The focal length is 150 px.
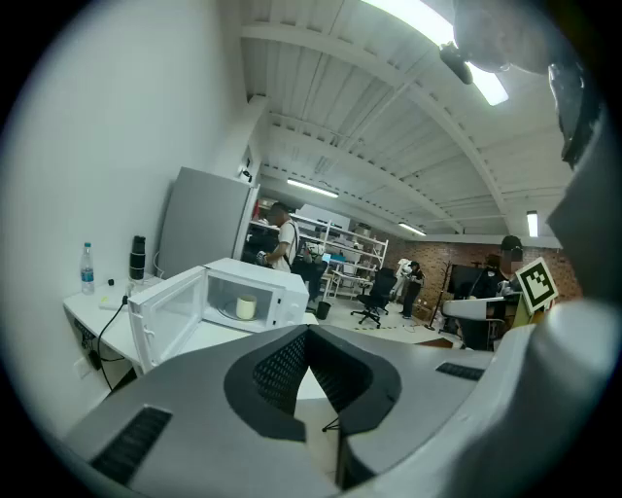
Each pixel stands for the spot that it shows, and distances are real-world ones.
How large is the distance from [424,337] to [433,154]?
10.743 ft

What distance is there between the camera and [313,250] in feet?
6.729

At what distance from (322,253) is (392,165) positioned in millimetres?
1921

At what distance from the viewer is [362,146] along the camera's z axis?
1.917 metres

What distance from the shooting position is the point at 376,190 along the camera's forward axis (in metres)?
3.071

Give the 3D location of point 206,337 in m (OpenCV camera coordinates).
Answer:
(-0.393, 0.334, 0.441)

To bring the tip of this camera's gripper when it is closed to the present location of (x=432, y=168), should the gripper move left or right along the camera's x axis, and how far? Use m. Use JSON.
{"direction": "right", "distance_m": 1.923}

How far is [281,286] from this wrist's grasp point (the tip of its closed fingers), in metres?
0.494

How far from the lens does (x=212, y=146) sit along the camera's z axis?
107.1 centimetres

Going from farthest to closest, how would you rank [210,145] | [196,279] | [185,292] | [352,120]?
[352,120]
[210,145]
[196,279]
[185,292]

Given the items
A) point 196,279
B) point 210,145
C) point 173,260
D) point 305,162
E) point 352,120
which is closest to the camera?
point 196,279

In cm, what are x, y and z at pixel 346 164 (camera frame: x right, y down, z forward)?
(60.9, -142.0, 223.5)

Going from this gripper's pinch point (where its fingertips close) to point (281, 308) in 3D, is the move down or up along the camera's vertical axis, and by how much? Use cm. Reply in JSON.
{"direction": "down", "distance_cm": 18.6}

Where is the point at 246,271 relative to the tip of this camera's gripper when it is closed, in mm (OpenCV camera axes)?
(-295, 49, 517)

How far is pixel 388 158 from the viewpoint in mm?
1966

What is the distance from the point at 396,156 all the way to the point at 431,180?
0.855m

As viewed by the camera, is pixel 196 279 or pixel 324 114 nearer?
pixel 196 279

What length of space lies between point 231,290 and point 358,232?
3647mm

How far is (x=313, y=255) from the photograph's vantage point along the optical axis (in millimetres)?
2060

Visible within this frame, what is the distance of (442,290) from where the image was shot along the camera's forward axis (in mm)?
2708

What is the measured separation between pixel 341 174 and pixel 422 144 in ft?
5.527

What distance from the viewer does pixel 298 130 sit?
193.8cm

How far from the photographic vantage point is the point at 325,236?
3611 millimetres

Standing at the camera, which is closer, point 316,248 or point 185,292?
point 185,292

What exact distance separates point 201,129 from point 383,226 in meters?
4.880

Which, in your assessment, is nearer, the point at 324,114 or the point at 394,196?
the point at 324,114

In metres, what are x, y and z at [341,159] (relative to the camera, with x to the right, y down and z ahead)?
(0.523, -1.505, 2.197)
